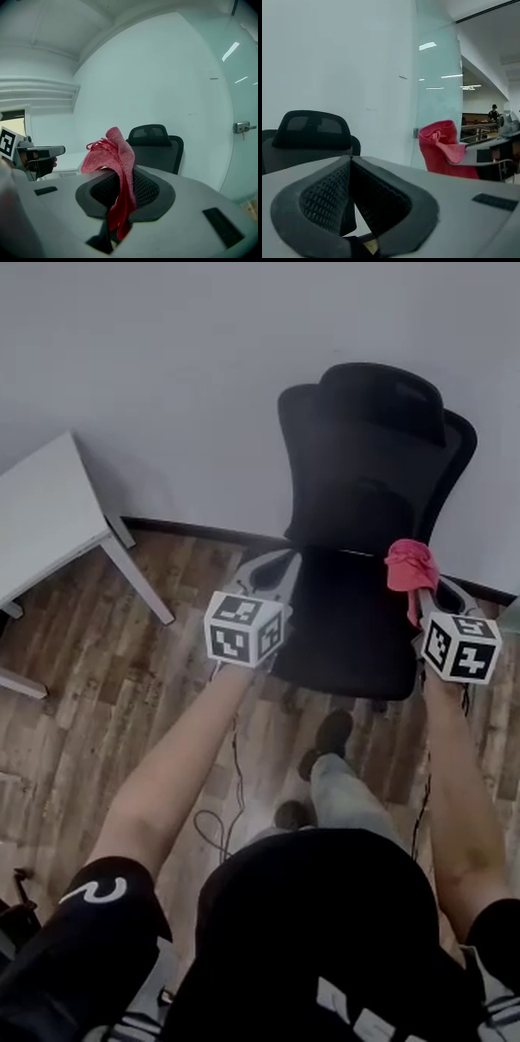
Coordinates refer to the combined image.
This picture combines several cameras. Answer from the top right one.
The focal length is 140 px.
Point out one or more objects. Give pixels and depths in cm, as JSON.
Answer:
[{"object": "chair", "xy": [305, 142], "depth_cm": 53.5}]

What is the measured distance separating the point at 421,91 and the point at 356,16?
2.521 ft

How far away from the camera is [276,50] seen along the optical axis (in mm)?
447

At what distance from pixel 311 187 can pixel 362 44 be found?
35.59 inches

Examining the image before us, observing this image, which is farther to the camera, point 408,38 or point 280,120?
point 408,38

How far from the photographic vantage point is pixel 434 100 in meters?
1.267

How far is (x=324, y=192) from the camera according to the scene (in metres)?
0.081

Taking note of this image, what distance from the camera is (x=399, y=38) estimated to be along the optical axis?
955 mm

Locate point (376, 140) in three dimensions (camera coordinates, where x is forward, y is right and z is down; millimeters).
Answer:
(942, -95, 80)

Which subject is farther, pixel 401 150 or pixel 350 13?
pixel 401 150

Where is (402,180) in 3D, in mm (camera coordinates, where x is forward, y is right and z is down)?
(87, 8, 31)

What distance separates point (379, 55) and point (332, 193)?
0.937m

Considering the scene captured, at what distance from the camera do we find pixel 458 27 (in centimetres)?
151.3

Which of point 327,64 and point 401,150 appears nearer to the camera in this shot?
point 327,64

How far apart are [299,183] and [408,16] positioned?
55.04 inches

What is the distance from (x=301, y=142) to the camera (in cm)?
51.9

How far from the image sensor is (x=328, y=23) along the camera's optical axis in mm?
589

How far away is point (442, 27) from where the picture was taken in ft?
4.241
